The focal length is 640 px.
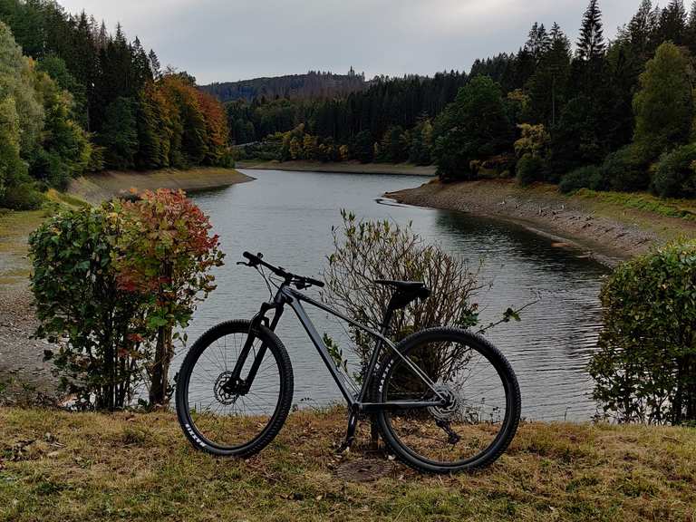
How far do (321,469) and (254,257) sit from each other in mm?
1587

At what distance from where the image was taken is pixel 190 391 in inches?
267

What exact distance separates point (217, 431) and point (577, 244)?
32.9 m

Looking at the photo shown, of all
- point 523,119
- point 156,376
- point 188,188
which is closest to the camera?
point 156,376

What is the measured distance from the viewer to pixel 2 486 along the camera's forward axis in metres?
4.09

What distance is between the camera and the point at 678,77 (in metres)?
44.2

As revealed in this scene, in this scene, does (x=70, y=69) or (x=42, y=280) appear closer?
(x=42, y=280)

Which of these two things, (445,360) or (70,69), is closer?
(445,360)

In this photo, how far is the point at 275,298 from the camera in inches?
189

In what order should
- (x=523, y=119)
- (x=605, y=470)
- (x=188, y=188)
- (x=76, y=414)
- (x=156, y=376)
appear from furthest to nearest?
(x=188, y=188), (x=523, y=119), (x=156, y=376), (x=76, y=414), (x=605, y=470)

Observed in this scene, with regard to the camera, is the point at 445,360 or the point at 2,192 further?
the point at 2,192

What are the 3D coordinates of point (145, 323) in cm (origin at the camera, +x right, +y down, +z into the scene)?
(-220, 67, 698)

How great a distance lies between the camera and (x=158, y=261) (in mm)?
6492

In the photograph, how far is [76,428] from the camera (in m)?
5.43

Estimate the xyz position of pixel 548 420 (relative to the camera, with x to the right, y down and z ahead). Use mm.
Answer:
(3223, 2554, 10320)

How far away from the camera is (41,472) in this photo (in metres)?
4.33

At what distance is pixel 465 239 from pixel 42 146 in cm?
3238

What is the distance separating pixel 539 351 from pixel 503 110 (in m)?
56.0

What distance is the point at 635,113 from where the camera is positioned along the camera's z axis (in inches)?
1948

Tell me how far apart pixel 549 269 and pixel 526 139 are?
34.2 m

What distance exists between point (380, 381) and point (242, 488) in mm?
1163

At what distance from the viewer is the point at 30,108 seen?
39312 millimetres

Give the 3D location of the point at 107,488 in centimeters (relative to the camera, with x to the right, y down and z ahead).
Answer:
(-155, 146, 413)
